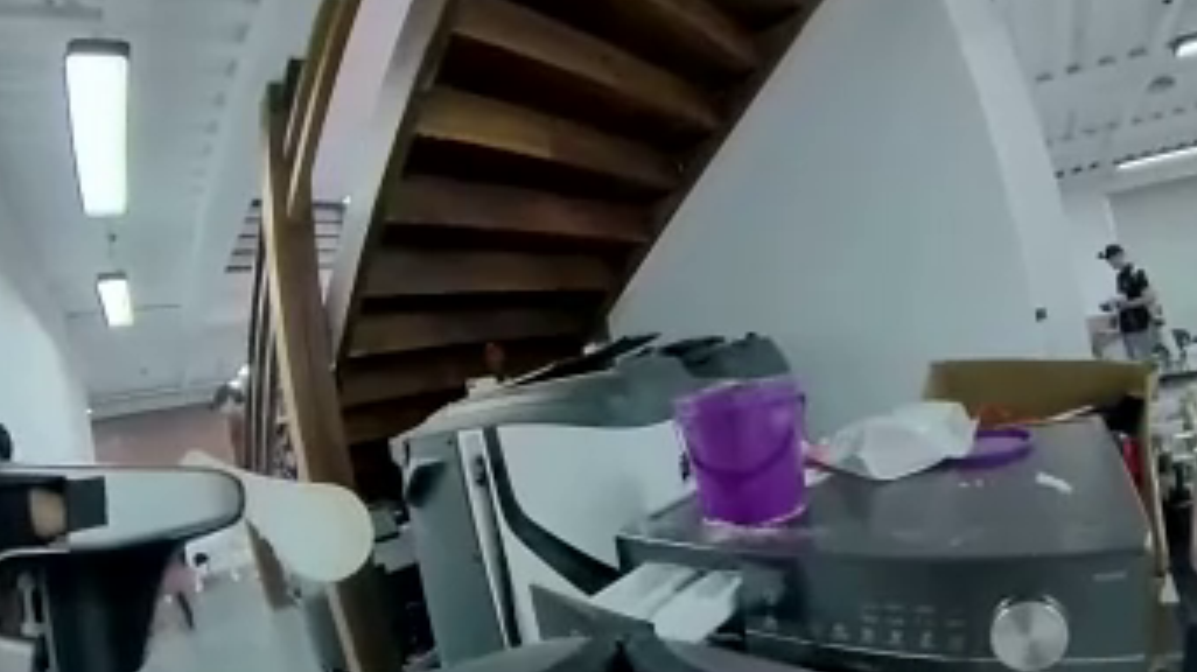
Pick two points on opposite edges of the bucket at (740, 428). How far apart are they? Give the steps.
Real span ≈ 13.8 cm
Edges: (691, 451), (803, 451)
Span in pixels = 803 − 691 = 112 px
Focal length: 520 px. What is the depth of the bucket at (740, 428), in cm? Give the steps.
Depth = focal length × real span ÷ span in pixels = 520 × 13.8 ÷ 112 = 64.1 cm
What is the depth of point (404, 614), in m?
1.828
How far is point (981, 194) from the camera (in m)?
1.485
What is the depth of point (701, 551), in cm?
58.9
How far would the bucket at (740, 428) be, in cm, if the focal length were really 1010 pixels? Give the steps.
Depth = focal length × real span ÷ span in pixels = 1010 × 13.8 ÷ 112 = 124.4 cm
